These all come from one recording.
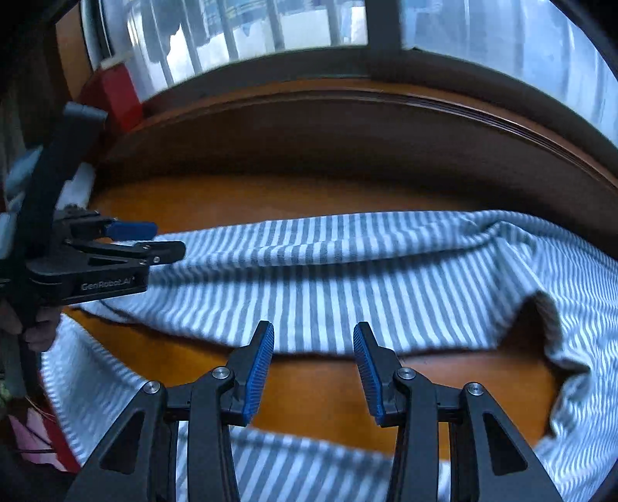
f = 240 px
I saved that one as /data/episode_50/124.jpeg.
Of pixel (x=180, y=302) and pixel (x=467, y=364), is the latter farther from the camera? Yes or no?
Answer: No
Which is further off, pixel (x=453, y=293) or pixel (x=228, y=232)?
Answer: pixel (x=228, y=232)
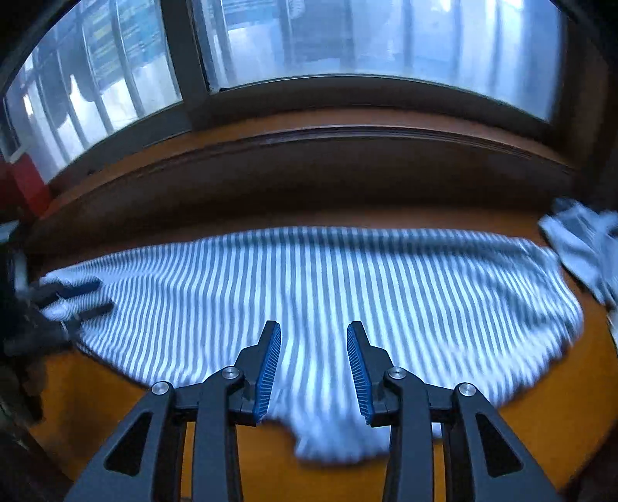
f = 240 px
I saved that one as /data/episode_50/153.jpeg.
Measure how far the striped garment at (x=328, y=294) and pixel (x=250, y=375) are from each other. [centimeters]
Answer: 12.2
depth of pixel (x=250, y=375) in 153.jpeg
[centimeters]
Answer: 7.9
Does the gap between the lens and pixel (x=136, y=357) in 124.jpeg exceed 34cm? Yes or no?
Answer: No
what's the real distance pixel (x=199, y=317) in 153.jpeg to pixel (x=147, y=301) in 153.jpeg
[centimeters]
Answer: 7.0
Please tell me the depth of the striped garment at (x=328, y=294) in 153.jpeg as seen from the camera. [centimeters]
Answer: 19.4
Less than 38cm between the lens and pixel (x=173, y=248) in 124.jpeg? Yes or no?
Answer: Yes
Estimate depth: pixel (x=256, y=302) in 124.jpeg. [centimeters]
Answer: 17.6
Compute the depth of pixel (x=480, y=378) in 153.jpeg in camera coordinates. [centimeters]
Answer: 13.1
